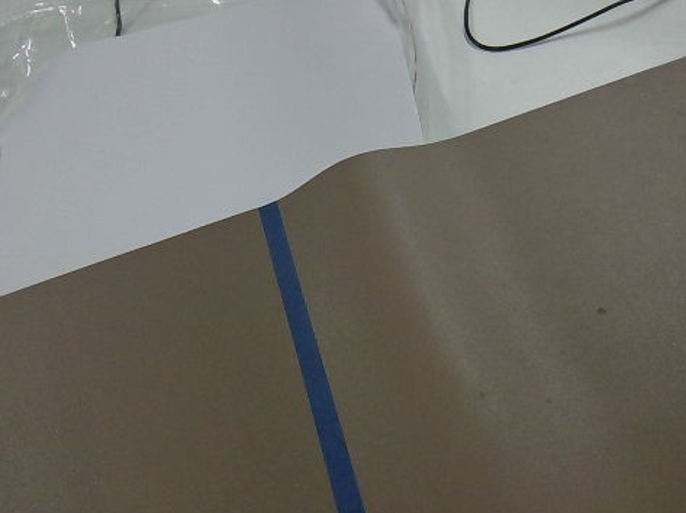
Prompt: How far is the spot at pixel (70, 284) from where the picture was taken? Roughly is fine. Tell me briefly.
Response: Maybe 34 cm.

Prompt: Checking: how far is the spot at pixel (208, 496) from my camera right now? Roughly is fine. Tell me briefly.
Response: Somewhere near 26 cm.

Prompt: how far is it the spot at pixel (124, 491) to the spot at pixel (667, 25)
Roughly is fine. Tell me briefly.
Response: approx 48 cm

